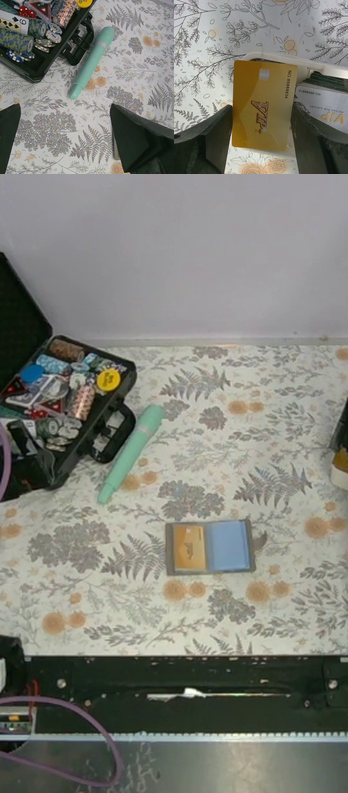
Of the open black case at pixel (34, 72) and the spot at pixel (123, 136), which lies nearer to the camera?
the spot at pixel (123, 136)
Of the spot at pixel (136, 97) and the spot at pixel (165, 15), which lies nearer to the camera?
the spot at pixel (136, 97)
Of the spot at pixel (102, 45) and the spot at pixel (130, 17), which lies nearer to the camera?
the spot at pixel (102, 45)
